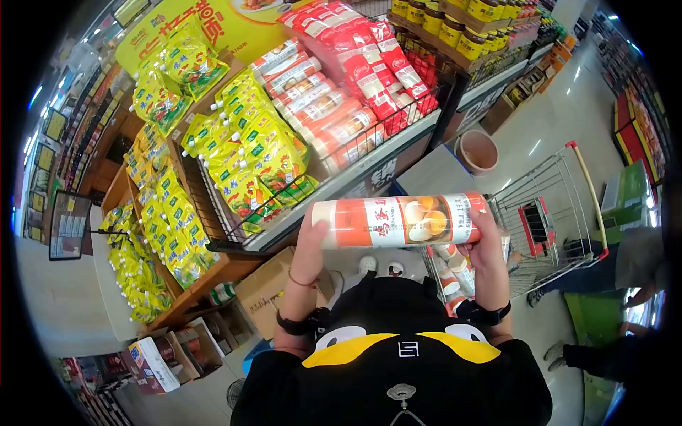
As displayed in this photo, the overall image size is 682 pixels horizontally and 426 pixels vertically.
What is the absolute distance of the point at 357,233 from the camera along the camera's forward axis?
0.276 m

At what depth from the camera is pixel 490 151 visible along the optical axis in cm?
112.6

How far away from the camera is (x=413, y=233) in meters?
0.270

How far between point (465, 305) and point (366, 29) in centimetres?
91.2

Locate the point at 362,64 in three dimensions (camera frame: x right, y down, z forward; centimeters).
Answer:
(5.2, -52.0, 63.3)

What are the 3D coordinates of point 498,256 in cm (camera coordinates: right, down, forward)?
(21.8, 6.2, 25.6)

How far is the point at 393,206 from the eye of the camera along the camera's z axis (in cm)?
27.8

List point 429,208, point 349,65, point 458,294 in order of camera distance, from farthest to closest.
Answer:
point 458,294
point 349,65
point 429,208

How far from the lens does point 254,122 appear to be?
0.638 metres

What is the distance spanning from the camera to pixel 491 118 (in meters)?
1.422

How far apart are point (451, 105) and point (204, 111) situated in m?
0.984

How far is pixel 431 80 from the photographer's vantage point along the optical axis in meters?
0.707

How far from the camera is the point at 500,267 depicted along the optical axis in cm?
26.4

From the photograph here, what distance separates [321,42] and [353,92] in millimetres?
242

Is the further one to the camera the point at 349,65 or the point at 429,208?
the point at 349,65

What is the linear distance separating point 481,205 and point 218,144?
82.5cm

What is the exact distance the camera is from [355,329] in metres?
0.241

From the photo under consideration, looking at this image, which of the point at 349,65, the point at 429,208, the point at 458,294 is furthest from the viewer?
the point at 458,294

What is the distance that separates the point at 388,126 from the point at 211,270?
815mm

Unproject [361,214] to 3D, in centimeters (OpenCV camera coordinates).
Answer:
(1.8, 0.2, 27.6)

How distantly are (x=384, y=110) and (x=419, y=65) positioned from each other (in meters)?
0.315
